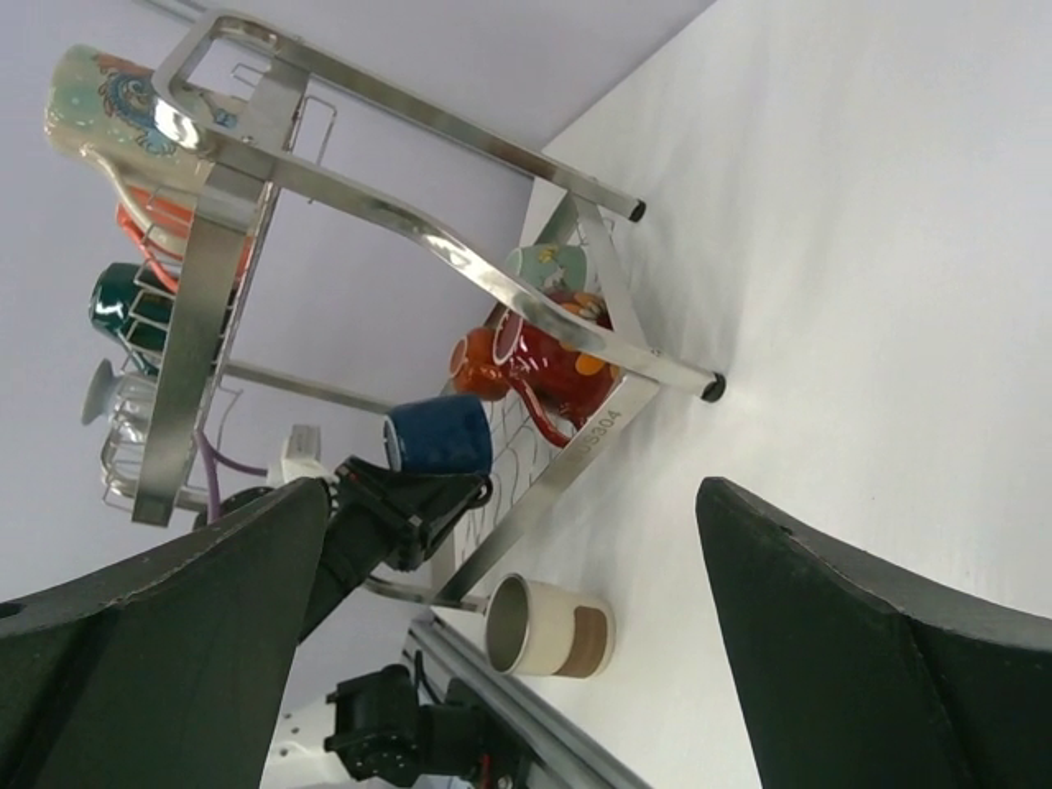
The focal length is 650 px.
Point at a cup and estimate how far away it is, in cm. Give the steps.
Location: (439, 434)
Opposite edges: (438, 398), (438, 474)
Apparent size = 474 - 398 = 76 px
Actual size ~ 7.2 cm
Distance from the camera = focal length * actual size / apparent size = 650 * 7.2 / 76 = 61.6 cm
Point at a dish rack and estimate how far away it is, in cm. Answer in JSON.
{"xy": [257, 165], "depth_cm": 38.5}
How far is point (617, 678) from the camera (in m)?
0.500
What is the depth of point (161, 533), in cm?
79.3
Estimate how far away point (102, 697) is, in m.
0.070
